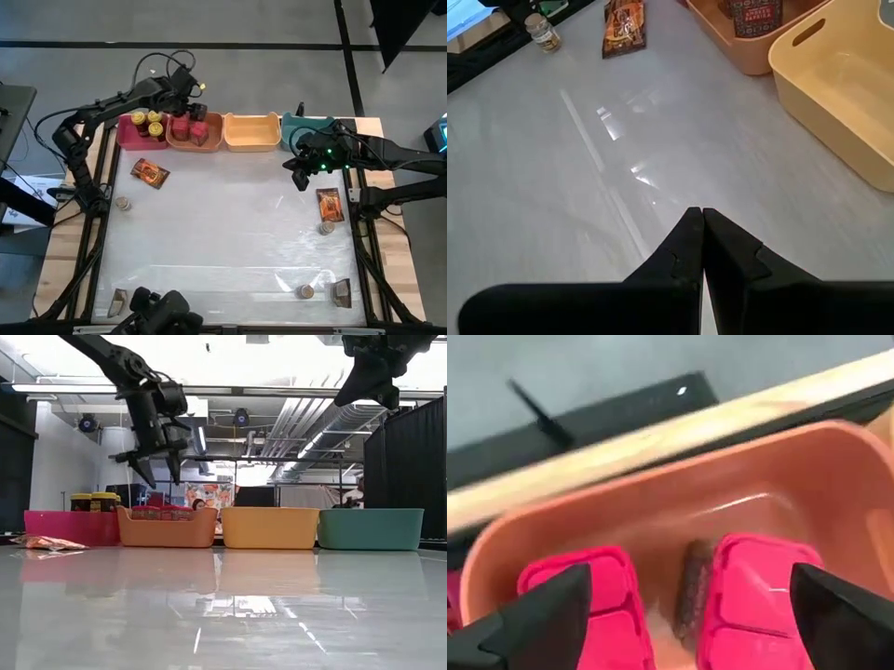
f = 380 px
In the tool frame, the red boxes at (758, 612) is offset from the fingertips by 3.0 centimetres right, 3.4 centimetres down and 3.5 centimetres forward.
